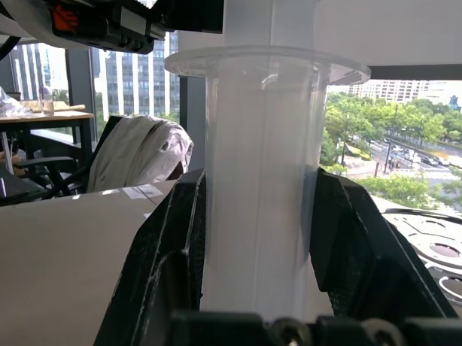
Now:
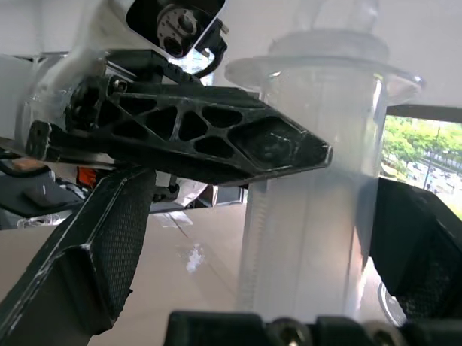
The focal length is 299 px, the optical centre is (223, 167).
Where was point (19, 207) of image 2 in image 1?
out of view
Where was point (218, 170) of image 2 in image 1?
moved
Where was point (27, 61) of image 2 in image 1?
out of view
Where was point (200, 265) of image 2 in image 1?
hidden
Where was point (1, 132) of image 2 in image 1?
out of view
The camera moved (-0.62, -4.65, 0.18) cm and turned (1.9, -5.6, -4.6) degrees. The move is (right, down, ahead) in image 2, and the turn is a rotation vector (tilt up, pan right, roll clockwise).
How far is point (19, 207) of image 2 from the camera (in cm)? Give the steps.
In image 1: out of view, so can't triangulate
Depth by eye ≈ 87.7 cm
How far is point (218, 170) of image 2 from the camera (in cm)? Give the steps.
In image 1: it moved, so can't triangulate
Depth by eye ≈ 8.4 cm
